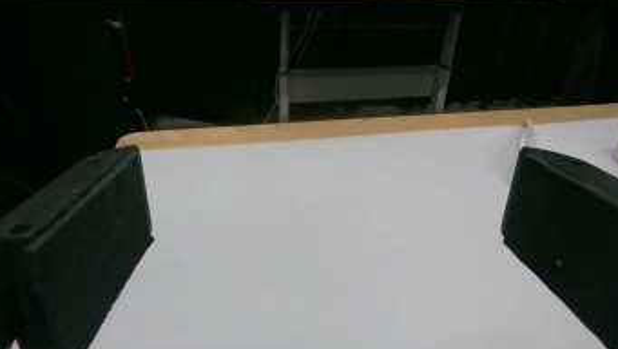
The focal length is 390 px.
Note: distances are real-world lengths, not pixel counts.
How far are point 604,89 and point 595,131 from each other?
1.004 meters

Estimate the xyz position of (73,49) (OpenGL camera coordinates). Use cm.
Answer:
(-74.0, 39.3, -121.3)

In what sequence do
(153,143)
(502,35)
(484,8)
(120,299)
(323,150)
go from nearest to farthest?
(120,299) < (323,150) < (153,143) < (484,8) < (502,35)

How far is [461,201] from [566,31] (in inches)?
102.84

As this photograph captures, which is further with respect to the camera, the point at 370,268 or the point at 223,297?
the point at 370,268

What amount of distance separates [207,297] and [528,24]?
266.6 cm

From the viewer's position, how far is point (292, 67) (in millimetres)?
2055

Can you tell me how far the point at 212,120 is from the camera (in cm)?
197.5

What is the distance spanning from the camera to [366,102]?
7.609 ft

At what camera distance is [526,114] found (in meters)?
0.609

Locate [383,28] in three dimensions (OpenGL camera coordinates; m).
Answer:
(0.386, 0.765, -2.074)

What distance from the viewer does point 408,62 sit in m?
2.193

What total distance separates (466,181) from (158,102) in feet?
6.379

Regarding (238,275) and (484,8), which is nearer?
(238,275)

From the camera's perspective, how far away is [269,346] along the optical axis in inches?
8.39

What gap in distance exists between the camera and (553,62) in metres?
2.456

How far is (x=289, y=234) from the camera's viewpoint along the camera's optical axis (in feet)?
0.988

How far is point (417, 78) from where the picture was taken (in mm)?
1950

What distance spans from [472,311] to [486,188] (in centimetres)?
16.3

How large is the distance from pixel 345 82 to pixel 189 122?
0.822 meters

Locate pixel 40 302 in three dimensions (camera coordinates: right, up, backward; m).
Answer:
(-0.043, -0.020, -0.060)

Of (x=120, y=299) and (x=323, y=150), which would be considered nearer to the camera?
(x=120, y=299)

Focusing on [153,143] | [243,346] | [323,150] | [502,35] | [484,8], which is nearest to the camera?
[243,346]
